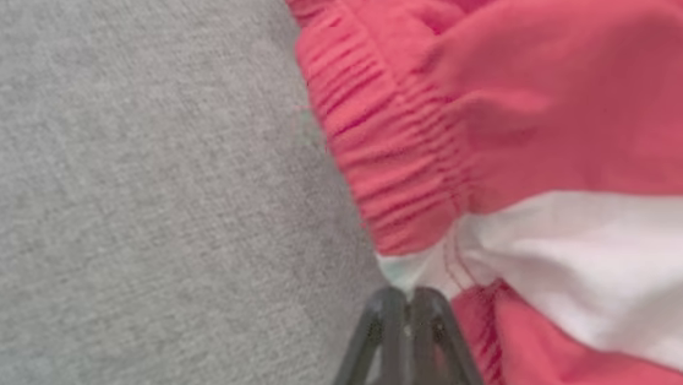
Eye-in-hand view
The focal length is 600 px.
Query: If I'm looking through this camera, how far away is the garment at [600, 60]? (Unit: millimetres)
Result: The depth is 96 mm.
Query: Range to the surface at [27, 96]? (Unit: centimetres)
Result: I'd say 14.1 cm.
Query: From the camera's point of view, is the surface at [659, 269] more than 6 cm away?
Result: Yes
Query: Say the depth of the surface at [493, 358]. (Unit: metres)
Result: Close to 0.107 m.
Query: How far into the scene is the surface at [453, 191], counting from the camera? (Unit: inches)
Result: Depth: 4.0 in.
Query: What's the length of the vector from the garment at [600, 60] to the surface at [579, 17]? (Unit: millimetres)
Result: Straight line: 8 mm.
